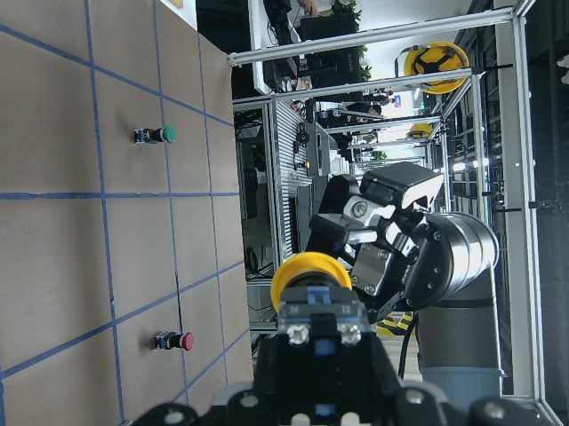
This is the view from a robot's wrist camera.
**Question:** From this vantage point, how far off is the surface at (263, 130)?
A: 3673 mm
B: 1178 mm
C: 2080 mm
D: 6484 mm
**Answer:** C

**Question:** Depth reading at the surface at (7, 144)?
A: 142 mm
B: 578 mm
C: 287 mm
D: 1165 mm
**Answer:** B

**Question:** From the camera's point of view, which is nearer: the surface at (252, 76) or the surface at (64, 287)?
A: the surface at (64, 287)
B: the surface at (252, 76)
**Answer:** A

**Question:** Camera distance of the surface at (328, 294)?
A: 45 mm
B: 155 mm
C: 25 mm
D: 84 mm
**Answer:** B

